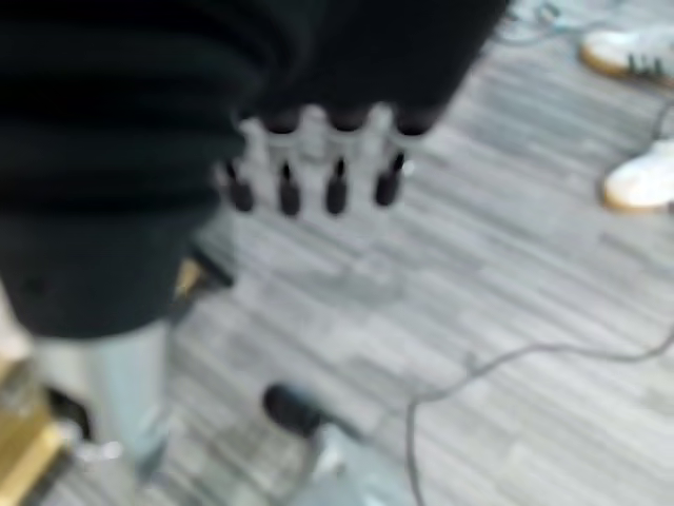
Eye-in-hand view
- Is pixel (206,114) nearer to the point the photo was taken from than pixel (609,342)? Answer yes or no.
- Yes
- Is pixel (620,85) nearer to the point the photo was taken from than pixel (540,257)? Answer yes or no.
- No
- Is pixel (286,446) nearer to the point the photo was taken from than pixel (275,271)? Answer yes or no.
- Yes
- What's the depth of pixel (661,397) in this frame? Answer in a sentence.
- The camera is 57.7 centimetres from pixel (661,397).
